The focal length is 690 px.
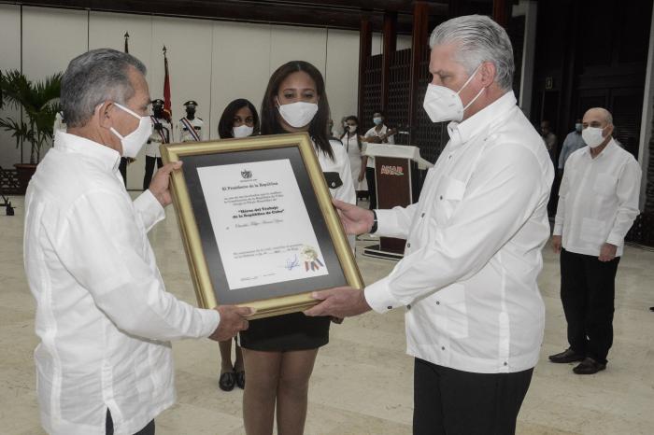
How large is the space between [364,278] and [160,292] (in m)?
4.75

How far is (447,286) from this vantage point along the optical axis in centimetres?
179

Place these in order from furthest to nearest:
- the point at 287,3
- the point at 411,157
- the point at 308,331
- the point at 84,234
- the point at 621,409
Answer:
the point at 287,3
the point at 411,157
the point at 621,409
the point at 308,331
the point at 84,234

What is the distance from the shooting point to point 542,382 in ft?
12.4

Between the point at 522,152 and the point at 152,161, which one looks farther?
the point at 152,161

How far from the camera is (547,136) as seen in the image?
34.2 ft

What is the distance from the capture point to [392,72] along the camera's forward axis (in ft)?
39.8

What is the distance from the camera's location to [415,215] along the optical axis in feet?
6.48

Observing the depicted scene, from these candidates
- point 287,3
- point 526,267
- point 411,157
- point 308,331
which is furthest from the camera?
point 287,3

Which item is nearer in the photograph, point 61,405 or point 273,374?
point 61,405

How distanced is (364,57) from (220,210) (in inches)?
456

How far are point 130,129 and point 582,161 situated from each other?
3228mm

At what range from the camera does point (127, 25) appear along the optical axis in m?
12.9

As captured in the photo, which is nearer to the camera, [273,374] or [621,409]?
[273,374]

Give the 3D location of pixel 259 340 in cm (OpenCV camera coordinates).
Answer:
(-22, 40, 226)

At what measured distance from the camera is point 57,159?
1.54 m

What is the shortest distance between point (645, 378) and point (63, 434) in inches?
133

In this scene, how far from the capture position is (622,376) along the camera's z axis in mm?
3953

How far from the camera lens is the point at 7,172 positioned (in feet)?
40.6

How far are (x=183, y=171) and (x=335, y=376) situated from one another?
2.08m

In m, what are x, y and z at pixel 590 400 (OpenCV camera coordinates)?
(1.35, 0.94, 3.56)

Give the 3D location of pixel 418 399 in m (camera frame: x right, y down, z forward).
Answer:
(0.26, 0.52, 1.99)

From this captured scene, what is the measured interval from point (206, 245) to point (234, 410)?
1.61 metres
